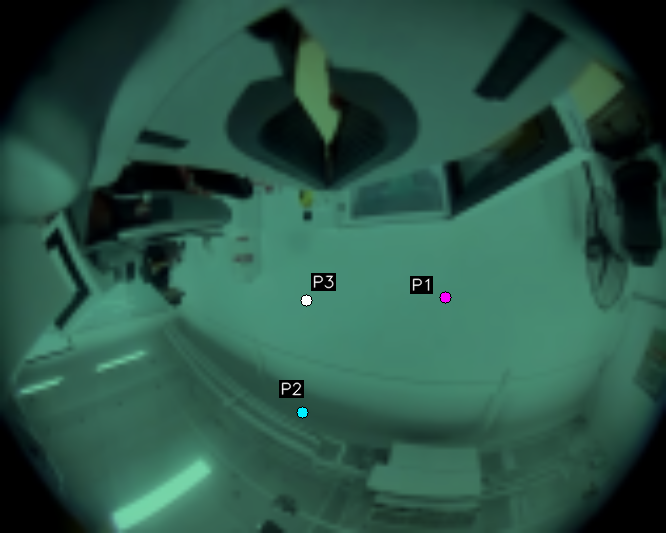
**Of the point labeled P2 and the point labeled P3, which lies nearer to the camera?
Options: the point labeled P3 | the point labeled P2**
the point labeled P3

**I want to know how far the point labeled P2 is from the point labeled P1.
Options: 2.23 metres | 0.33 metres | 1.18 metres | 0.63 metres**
2.23 metres

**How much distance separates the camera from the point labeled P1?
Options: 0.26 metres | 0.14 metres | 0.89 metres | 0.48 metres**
0.89 metres

